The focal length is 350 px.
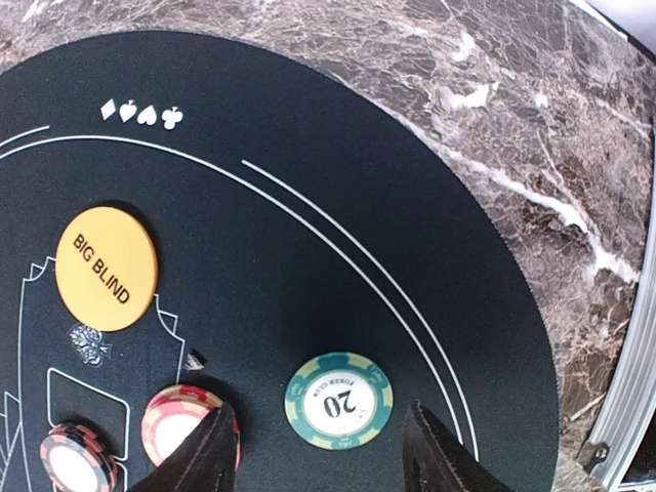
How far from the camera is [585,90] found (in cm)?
13.2

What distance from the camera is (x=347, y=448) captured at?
12.4 cm

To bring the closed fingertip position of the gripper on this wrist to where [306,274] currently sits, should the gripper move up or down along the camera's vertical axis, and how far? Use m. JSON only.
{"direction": "up", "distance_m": 0.042}

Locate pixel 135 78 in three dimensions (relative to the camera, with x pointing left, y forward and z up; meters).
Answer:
(0.078, 0.124, 0.072)

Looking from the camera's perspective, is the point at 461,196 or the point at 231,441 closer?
the point at 231,441

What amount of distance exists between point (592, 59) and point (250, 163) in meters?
0.189

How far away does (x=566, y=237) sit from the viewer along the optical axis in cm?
13.0

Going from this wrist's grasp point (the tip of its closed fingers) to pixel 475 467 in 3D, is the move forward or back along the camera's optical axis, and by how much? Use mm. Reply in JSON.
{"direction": "back", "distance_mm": 35}

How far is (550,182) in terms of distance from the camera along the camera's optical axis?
0.130 m

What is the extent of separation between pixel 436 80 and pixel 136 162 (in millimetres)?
126

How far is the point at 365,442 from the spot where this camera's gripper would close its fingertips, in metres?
0.044

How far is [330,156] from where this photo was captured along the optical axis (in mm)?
126

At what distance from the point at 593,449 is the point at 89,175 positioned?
283 mm

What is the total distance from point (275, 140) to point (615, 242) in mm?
167

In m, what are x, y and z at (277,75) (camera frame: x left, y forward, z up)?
(0.016, 0.126, 0.067)

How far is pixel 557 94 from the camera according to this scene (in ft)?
0.430

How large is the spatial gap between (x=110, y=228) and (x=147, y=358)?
0.053 meters

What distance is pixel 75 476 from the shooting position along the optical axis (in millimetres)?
110

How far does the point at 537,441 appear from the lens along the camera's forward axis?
126mm

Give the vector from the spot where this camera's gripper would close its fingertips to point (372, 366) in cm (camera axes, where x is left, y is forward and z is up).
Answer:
(-1.9, 2.9, 0.8)

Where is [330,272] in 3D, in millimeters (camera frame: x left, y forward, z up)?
(-4, 125, -9)

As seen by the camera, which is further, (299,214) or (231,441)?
(299,214)

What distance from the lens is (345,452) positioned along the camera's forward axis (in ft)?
0.406

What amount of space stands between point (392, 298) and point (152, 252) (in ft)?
0.297
